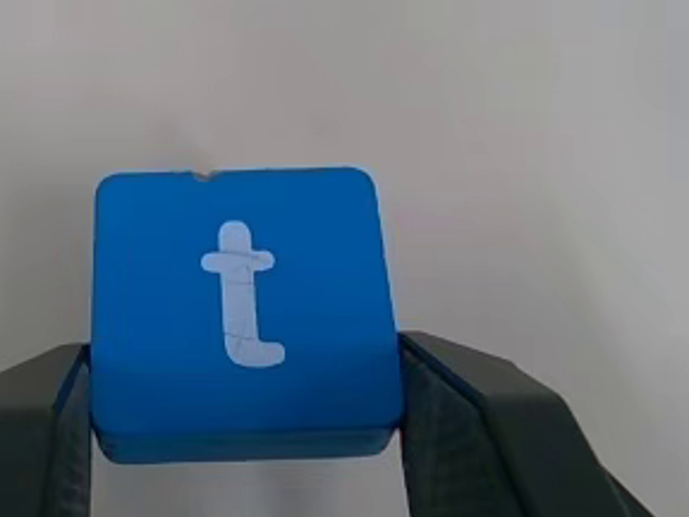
greater camera distance (point 616,297, point 427,369) ... Point 616,297.
point 589,307 z-depth ... 13.4 centimetres.
point 589,307 / point 192,247 distance ... 5.9 centimetres.
point 635,290 or point 192,247 in front ... Point 192,247.
camera range to point 285,207 ... 10.7 centimetres.
camera depth of point 326,259 ... 10.4 centimetres.
Distance (point 326,259, point 427,369) ... 1.9 centimetres.
distance point 616,297 to point 285,207 ... 5.3 centimetres.
